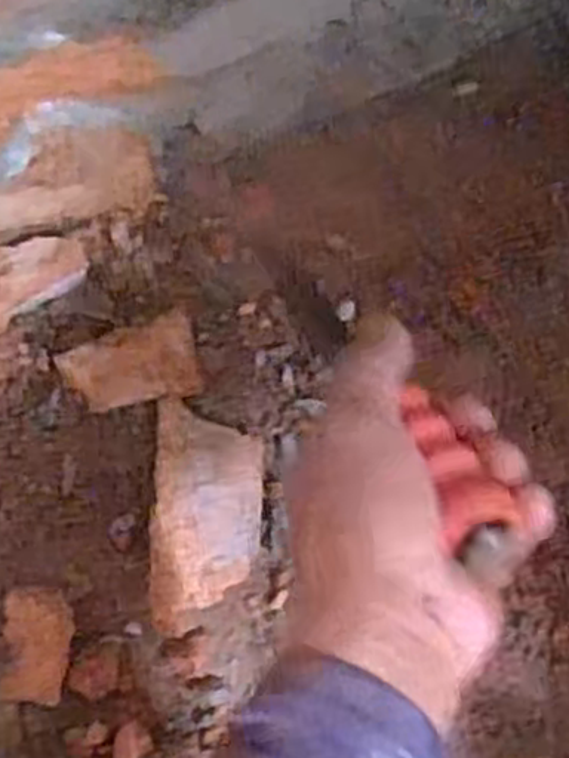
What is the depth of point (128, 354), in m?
0.547
